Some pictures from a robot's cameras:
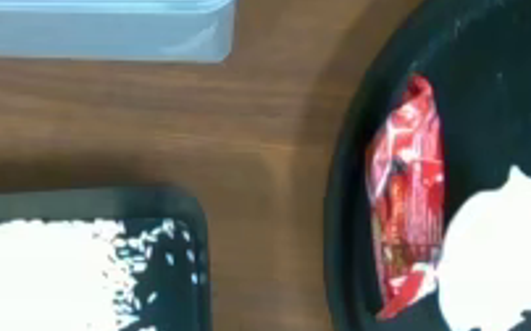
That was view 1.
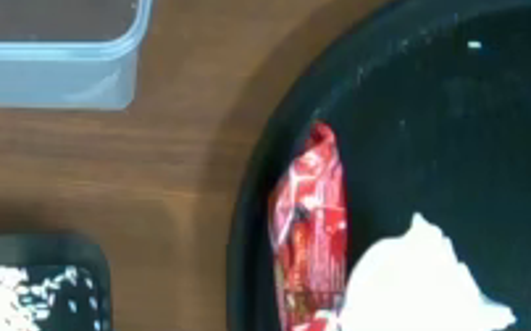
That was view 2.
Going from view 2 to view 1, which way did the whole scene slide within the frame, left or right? Right
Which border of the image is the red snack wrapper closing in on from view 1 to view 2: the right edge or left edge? Left edge
